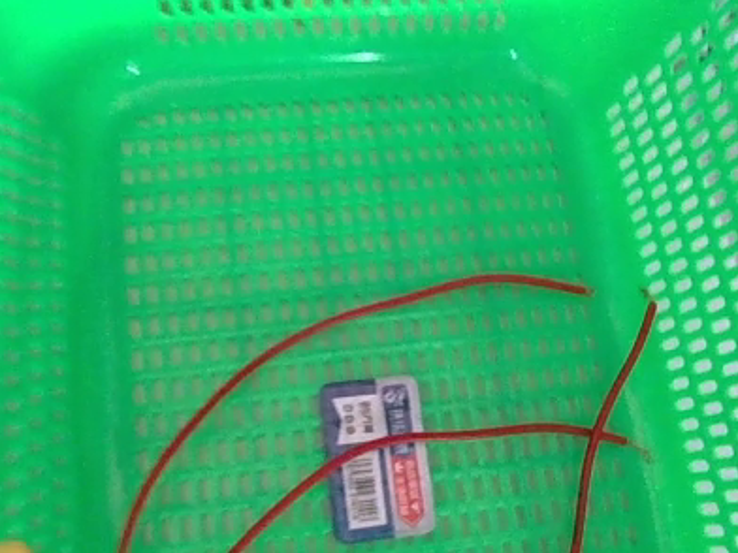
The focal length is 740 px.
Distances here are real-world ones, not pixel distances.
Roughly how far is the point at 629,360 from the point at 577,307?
0.090 feet

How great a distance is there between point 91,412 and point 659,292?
201 millimetres

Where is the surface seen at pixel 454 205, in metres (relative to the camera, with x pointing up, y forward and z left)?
(0.027, 0.285, -0.033)

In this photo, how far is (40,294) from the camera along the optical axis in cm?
23.6

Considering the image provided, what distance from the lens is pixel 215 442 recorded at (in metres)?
0.25

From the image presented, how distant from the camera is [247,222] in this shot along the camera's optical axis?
27.6 centimetres

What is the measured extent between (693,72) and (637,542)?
6.37 inches

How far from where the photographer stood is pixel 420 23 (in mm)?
290

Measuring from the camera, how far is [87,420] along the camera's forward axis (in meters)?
0.24

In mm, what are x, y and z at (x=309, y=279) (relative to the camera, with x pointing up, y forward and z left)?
(-1, 271, 21)

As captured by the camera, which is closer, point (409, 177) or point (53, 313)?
point (53, 313)

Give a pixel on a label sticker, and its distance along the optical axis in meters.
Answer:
(379, 461), 0.251 meters

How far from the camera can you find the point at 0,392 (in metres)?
0.20

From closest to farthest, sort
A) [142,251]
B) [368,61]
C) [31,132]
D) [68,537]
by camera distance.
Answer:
[68,537] → [31,132] → [142,251] → [368,61]

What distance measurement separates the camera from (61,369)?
238 millimetres

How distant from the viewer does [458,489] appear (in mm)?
252

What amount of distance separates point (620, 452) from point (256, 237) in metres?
0.15

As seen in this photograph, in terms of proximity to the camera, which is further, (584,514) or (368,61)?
(368,61)
